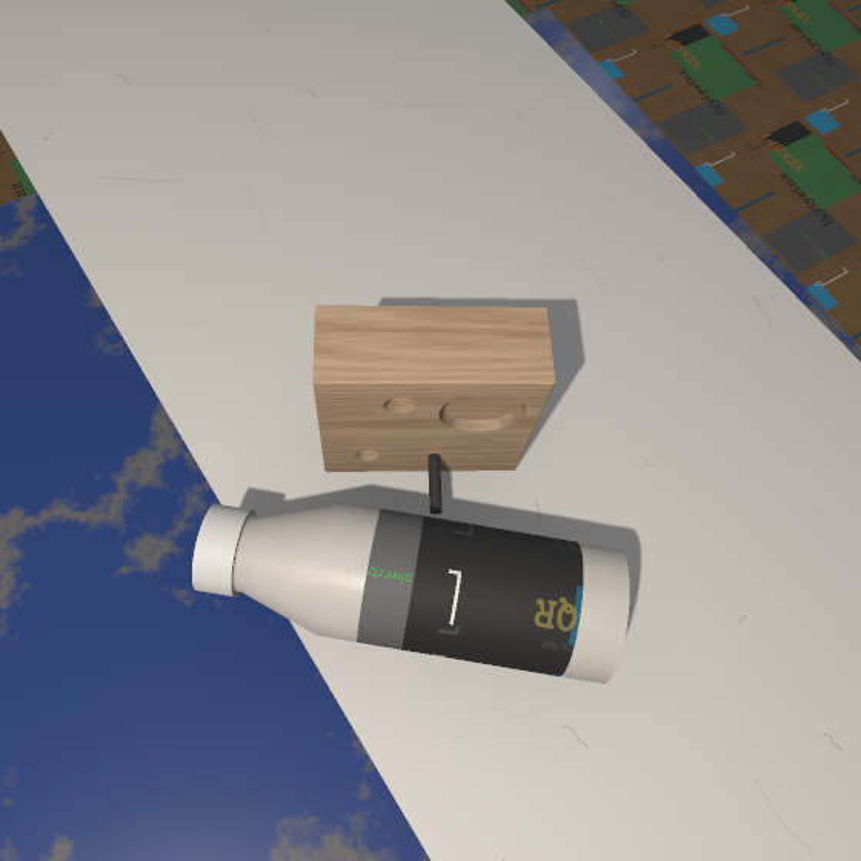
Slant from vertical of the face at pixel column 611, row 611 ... 79 degrees
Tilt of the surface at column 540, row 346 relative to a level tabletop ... 0 degrees
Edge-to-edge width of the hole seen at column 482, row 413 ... 1.2 inches
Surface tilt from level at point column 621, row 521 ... 0 degrees
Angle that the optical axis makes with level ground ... 65 degrees
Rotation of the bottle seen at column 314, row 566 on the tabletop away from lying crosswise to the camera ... 9 degrees
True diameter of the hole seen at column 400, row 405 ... 0.4 inches
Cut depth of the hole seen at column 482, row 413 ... 0.2 inches
